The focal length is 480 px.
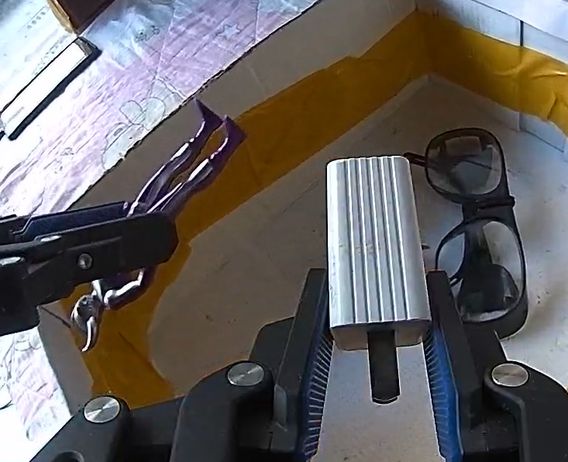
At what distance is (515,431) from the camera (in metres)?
0.07

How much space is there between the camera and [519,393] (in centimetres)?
7.3

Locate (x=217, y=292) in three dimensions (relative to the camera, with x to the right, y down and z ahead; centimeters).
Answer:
(-4.7, 4.3, 33.1)

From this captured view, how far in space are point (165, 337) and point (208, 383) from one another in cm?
25.5

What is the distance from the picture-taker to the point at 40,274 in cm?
12.9

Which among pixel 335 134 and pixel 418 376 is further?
pixel 335 134

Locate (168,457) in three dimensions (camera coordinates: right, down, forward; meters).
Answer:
(-0.022, 0.041, 0.077)

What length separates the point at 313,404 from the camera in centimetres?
8.7

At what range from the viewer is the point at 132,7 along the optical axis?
61.5cm

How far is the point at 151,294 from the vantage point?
315 mm

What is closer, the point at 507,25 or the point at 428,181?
the point at 507,25

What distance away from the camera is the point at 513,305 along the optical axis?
238 mm

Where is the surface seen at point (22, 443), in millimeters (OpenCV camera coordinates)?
(-226, 183, 330)

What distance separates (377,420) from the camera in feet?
0.82

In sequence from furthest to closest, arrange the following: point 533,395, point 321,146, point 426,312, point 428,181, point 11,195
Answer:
point 11,195 → point 321,146 → point 428,181 → point 426,312 → point 533,395

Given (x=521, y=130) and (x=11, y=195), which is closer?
(x=521, y=130)

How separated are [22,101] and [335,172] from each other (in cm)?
65.3

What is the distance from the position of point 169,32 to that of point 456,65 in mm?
376

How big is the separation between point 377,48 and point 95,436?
0.974 ft

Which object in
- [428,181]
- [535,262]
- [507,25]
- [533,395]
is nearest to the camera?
[533,395]

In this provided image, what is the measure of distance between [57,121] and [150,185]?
16.51 inches

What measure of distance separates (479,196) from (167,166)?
17.8 cm

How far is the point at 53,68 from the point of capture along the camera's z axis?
621mm
